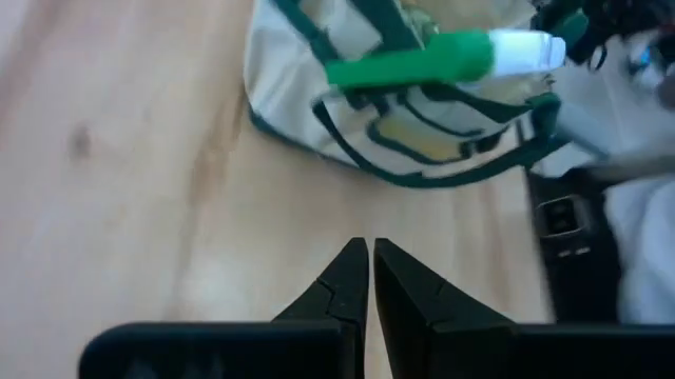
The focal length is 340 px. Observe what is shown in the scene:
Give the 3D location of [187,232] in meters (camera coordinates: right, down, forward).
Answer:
(-0.094, 0.025, 0.209)

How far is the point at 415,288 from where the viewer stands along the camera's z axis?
0.071 meters

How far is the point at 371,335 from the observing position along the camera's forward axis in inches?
9.70

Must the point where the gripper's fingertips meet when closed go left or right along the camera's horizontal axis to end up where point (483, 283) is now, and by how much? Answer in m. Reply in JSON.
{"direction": "right", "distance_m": 0.127}

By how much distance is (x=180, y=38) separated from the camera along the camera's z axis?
252 millimetres

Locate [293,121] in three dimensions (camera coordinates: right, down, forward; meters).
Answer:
(-0.036, -0.054, 0.260)

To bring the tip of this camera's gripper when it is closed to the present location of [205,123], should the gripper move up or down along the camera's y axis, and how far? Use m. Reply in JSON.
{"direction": "up", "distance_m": 0.067}

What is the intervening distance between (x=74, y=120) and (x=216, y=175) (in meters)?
0.085

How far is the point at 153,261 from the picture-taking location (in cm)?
19.5

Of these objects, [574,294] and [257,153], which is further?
[574,294]

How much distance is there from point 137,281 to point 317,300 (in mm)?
166

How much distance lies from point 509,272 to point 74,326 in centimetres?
36.0

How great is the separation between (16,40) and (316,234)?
0.711 feet

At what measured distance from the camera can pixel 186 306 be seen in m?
0.195

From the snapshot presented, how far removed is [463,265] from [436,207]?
60mm

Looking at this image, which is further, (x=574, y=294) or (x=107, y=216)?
(x=574, y=294)

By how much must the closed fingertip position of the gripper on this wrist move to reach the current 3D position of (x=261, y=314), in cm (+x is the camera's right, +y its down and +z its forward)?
(-6.0, 5.8, 10.5)

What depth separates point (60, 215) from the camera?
18.0cm

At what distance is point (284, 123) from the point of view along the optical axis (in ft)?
0.847

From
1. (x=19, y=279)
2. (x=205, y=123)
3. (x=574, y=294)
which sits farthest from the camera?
(x=574, y=294)

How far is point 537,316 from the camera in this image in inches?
13.83

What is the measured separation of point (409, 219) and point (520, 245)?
15.8 cm

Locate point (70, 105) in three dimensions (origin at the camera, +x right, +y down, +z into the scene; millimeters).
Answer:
(-160, -51, 200)

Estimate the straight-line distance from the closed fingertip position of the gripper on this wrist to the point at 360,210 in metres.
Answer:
0.174

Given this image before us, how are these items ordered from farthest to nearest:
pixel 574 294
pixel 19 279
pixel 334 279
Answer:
pixel 574 294
pixel 19 279
pixel 334 279

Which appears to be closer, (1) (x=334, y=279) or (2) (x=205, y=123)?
(1) (x=334, y=279)

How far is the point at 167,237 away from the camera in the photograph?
20.3 cm
